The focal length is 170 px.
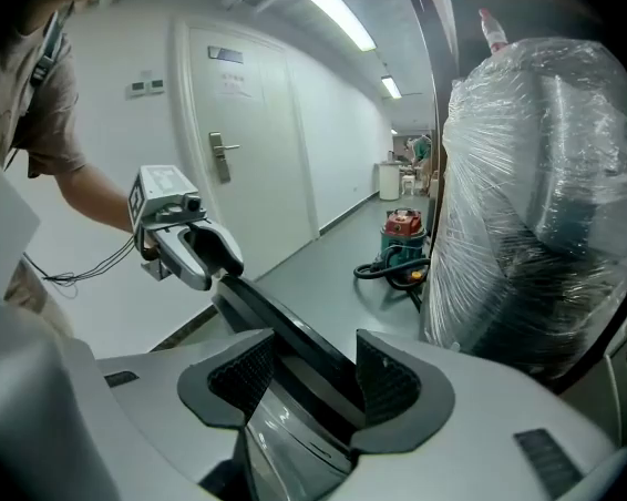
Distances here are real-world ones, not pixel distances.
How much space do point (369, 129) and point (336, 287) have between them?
120.34 inches

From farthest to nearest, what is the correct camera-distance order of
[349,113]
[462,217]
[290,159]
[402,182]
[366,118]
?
1. [402,182]
2. [366,118]
3. [349,113]
4. [290,159]
5. [462,217]

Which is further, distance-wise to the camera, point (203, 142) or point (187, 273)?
point (203, 142)

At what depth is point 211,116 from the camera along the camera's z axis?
0.787m

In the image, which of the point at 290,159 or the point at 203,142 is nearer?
the point at 203,142

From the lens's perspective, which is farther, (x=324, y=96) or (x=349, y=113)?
(x=349, y=113)

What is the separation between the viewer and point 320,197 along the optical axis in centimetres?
184.8

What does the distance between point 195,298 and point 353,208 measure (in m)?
2.390

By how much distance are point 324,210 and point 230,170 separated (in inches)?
46.04

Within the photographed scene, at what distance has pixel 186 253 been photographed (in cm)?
16.6

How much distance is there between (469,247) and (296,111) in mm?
1700

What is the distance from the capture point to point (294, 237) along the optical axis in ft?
5.349

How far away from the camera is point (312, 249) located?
1720mm

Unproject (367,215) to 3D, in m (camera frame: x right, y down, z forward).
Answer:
(0.800, -0.521, 2.403)

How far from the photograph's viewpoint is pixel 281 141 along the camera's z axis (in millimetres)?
1269

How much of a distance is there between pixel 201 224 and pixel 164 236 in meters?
0.061

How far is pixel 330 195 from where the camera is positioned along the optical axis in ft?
6.547

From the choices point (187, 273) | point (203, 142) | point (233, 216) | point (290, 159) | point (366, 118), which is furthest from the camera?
point (366, 118)

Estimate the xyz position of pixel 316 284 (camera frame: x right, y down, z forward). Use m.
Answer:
(0.021, 0.254, 1.241)

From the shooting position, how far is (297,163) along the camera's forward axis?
146.1 cm

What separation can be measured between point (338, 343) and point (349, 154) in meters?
2.380

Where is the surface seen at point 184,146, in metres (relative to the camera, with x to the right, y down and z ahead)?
(-0.725, -0.584, 0.715)

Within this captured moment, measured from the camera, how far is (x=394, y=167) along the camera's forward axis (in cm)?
281.9
